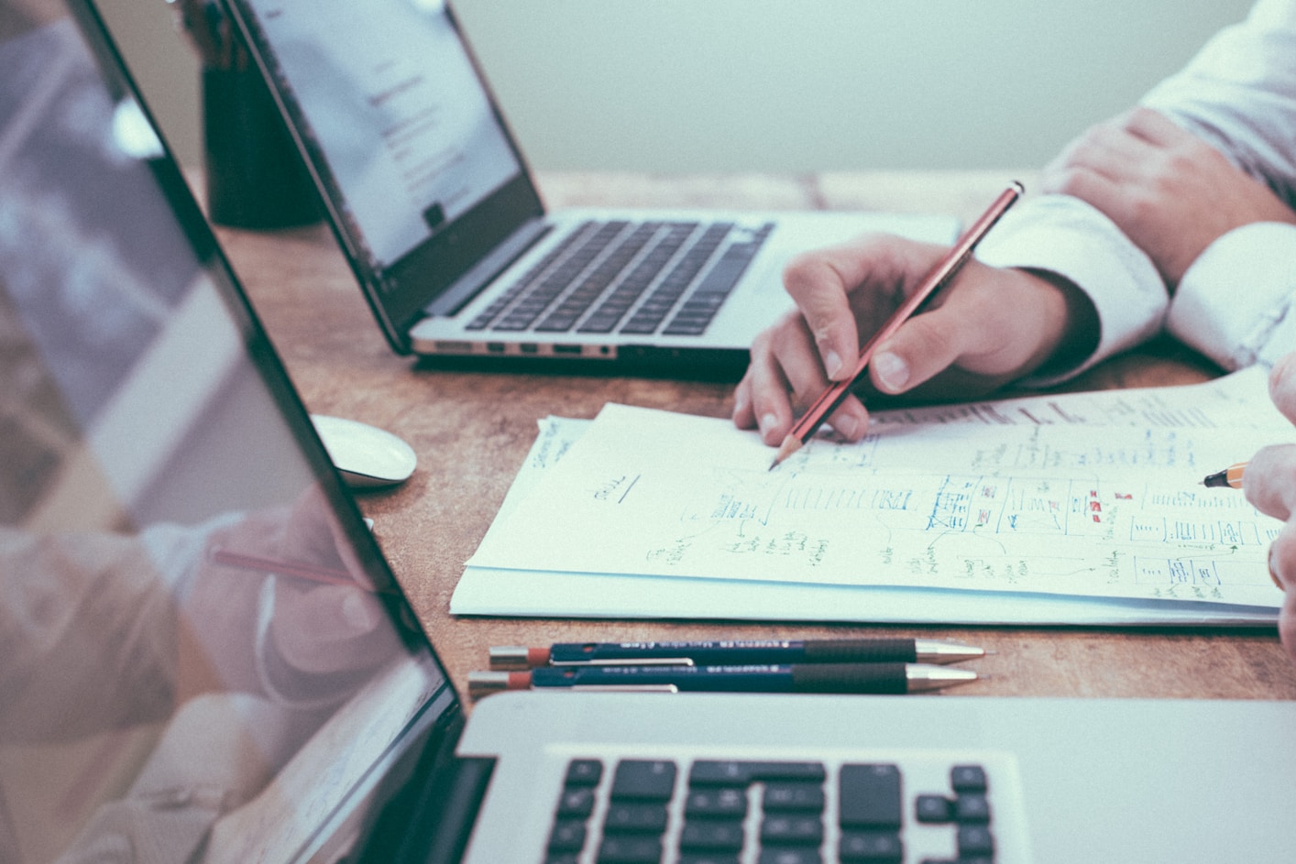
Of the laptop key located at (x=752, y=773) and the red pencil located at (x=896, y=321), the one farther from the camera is the red pencil.
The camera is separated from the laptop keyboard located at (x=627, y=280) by 0.592 metres.
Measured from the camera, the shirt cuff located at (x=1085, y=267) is 0.536 metres away.
